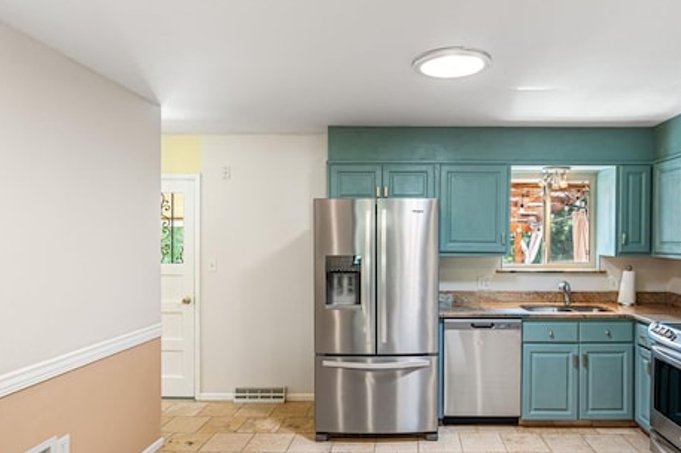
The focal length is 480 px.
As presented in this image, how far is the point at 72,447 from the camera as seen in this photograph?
2514 millimetres

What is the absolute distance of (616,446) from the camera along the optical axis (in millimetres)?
3113

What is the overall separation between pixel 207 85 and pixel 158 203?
0.90m

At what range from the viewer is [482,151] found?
12.2ft

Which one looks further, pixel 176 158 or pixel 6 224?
pixel 176 158

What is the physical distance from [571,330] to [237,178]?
299 centimetres

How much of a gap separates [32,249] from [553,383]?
3317mm

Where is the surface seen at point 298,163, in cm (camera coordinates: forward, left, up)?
(426, 35, 55)

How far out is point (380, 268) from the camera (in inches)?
131

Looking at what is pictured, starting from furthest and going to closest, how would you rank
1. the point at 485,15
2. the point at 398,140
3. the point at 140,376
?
the point at 398,140
the point at 140,376
the point at 485,15

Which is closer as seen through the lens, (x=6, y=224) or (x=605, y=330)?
(x=6, y=224)

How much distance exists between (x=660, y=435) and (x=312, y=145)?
336cm

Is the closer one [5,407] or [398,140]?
[5,407]

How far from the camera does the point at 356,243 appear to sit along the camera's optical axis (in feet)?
11.0

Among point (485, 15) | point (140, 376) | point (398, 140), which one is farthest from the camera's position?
point (398, 140)

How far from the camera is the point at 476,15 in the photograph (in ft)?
6.18

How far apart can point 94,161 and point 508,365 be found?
9.78ft

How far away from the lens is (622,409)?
334cm

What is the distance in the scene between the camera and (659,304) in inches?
149

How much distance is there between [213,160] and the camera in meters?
4.34

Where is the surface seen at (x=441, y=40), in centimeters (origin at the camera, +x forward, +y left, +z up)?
(213, -46, 83)

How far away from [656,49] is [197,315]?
383 cm

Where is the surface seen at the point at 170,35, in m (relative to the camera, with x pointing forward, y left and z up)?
(2.20, 0.73, 0.83)
